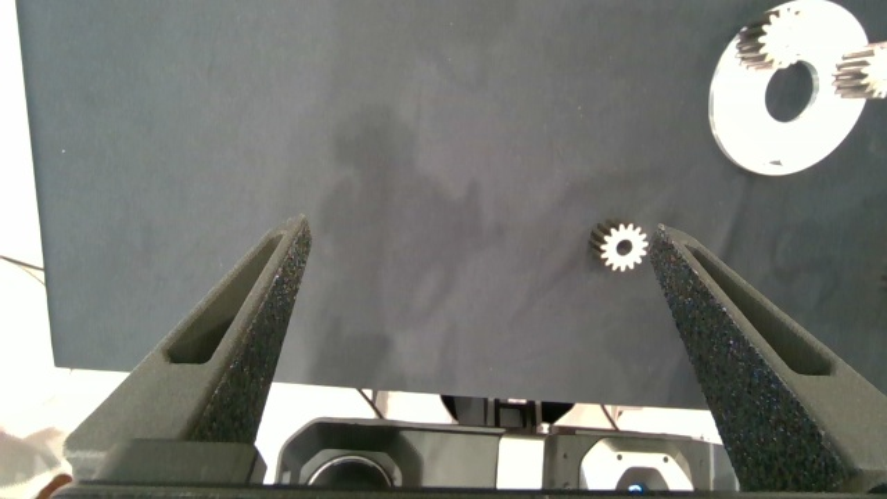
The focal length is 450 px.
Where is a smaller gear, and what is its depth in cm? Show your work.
Position in the image: (617, 237)
Edge pixels: (601, 256), (639, 229)
Apparent size = sqrt((639 - 601)^2 + (256 - 229)^2) = 47 px
Physical size ≈ 3.9 cm
Distance from the camera = focal length * physical size / apparent size = 450 * 3.9 / 47 = 37.3 cm
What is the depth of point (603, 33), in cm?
35.6
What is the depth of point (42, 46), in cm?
31.7
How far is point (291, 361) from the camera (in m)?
0.404
